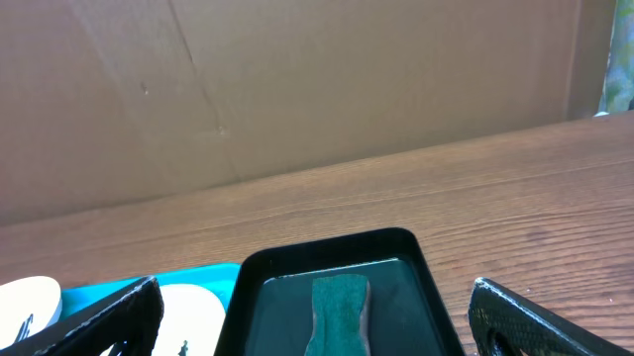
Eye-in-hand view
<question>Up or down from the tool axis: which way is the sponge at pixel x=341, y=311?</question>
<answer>down</answer>
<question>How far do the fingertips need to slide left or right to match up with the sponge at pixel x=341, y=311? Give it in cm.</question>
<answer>2.3 centimetres to the right</answer>
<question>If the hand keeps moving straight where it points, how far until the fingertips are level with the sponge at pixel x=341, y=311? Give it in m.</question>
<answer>0.132 metres</answer>
